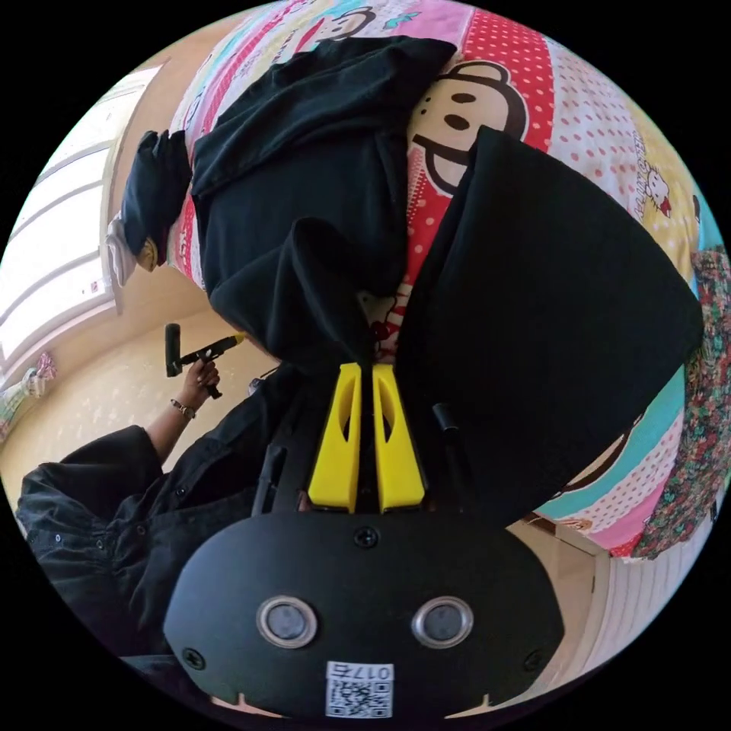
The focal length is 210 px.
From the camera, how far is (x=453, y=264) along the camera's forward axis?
0.144 metres

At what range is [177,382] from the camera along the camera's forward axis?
937 mm

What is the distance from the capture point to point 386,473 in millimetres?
66

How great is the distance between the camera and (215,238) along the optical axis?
0.301 meters

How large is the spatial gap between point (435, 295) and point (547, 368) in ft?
0.370

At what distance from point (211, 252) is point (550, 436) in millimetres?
591

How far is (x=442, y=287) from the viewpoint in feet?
0.528

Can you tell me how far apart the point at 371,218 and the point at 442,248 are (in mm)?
73

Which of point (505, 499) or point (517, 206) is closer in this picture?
point (517, 206)

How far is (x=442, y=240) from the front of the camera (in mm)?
154

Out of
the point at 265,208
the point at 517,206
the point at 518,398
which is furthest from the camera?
the point at 265,208

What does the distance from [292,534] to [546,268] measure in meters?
0.198

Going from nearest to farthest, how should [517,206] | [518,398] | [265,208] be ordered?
[517,206] < [518,398] < [265,208]

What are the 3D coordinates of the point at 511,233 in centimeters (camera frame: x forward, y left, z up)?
(11.2, -10.3, 9.9)

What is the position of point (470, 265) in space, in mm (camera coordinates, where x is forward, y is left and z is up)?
(140, -80, 81)

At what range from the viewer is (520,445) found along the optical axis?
165 mm

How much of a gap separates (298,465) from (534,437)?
0.661 feet

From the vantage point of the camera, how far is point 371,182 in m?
0.155

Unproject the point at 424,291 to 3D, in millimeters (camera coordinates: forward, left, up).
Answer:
(179, -52, 72)

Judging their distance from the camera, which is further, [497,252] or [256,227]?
[256,227]

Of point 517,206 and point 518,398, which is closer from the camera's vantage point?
point 517,206

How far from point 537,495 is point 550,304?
0.615 feet

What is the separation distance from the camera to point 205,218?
0.293 m
